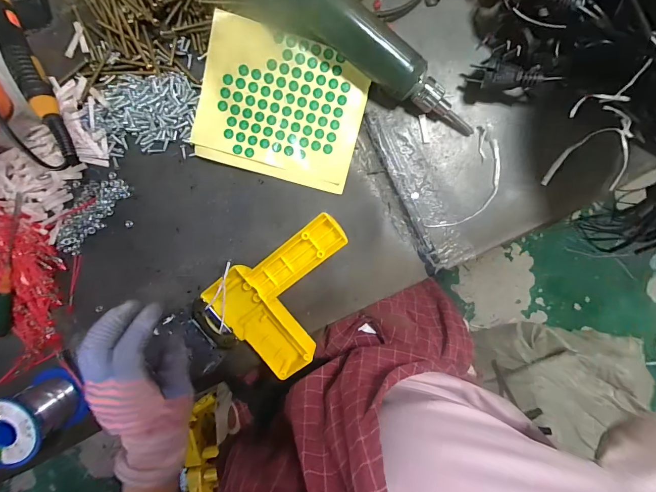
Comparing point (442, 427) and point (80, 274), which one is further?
point (80, 274)

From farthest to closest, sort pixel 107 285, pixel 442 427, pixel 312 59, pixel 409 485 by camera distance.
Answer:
1. pixel 107 285
2. pixel 312 59
3. pixel 442 427
4. pixel 409 485

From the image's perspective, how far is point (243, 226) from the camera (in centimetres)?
33.0

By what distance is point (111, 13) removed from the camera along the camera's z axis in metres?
0.308

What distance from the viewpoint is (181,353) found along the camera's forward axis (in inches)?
11.12

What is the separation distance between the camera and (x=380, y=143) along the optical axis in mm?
323

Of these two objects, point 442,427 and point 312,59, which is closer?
point 442,427

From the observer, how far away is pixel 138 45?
1.018ft

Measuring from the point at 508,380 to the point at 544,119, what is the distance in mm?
816

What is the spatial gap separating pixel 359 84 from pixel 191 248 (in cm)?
23.3

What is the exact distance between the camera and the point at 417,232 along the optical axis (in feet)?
1.085

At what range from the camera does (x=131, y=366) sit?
0.264m

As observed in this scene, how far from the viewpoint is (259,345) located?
0.331 m

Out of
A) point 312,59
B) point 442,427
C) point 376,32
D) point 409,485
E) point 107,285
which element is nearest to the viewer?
point 409,485

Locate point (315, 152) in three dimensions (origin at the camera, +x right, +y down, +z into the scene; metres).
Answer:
(-0.013, -0.092, 0.322)

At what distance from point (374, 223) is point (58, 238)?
0.328 metres

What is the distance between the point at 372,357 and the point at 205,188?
0.235 metres

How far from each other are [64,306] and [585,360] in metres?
1.160

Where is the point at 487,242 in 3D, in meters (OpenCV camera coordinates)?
(0.157, -0.003, 0.331)

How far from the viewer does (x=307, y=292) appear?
0.334 m

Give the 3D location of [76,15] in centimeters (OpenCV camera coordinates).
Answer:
(-25.0, -22.8, 31.6)

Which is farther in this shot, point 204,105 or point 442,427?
point 204,105

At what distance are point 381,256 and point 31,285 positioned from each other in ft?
1.216
